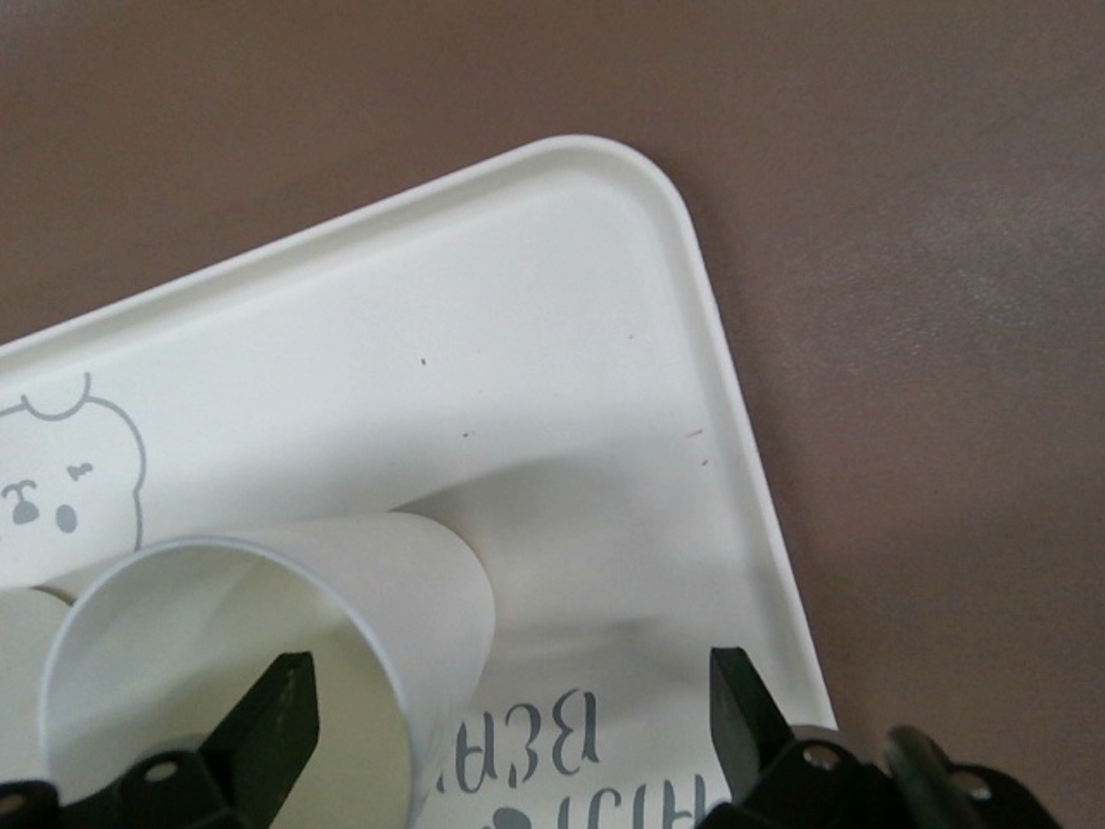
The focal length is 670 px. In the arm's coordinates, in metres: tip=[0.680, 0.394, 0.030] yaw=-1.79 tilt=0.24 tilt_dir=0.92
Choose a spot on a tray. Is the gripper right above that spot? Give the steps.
Tray: at (486, 353)
Spot straight below the gripper: (512, 660)
Error right in the picture ≈ -0.014 m
Error up in the picture ≈ 0.078 m
Picture right, in the arm's axes = (cos(yaw), sin(yaw)) = (cos(-1.79), sin(-1.79)) = (-0.217, -0.976)
Picture up, in the arm's axes = (-sin(yaw), cos(yaw)) = (0.976, -0.217)
Move = error right * picture right + error up * picture up = -0.014 * (-0.217, -0.976) + 0.078 * (0.976, -0.217) = (0.079, -0.003) m
Target = tip + move = (0.680, 0.394) + (0.079, -0.003) = (0.759, 0.391) m
Length of the move = sqrt(0.079^2 + (-0.003)^2) = 0.079 m
Lined up (within 0.02 m)? 0.079 >= 0.02, so no
